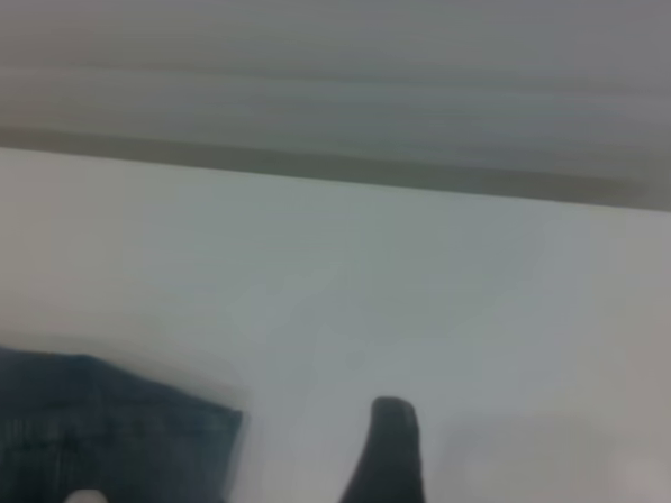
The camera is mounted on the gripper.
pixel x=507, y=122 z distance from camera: 61 cm
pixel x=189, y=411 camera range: 50 cm
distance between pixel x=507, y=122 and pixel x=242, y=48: 24 cm
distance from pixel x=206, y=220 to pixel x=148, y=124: 15 cm
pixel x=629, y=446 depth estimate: 50 cm
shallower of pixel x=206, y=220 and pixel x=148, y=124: pixel x=206, y=220
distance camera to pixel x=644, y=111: 57 cm
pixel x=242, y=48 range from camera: 55 cm
